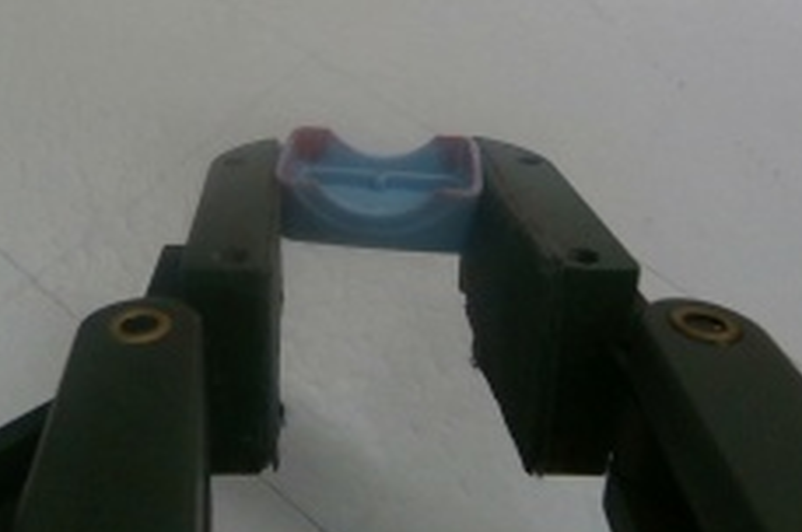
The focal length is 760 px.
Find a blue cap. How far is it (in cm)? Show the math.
Position in the image: (379, 194)
Edges: (280, 183), (479, 197)
Apparent size = √((479 - 280)² + (197 - 183)²) = 199 px
True size ≈ 2.2 cm
Distance = focal length · true size / apparent size = 760 · 2.2 / 199 = 8.4 cm
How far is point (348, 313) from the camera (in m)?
0.15
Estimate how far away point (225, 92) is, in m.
0.19
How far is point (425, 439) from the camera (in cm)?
13.9
